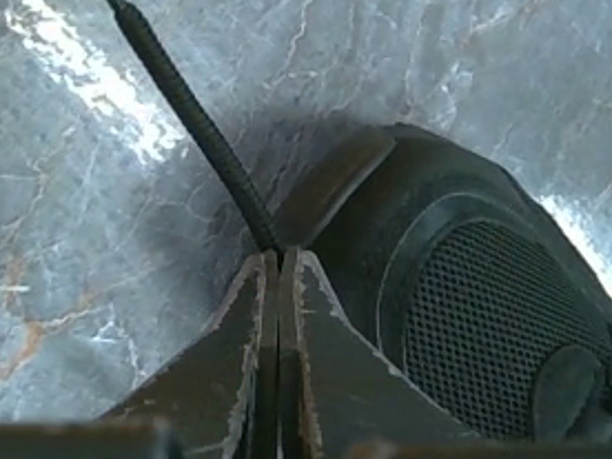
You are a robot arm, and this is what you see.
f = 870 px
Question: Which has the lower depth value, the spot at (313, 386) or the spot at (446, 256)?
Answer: spot at (313, 386)

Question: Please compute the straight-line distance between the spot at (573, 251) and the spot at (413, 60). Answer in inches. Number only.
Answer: 2.9

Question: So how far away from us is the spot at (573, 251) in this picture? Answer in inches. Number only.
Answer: 9.1

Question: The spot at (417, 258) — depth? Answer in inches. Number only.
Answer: 7.6

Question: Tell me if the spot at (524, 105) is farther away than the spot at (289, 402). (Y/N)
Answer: Y

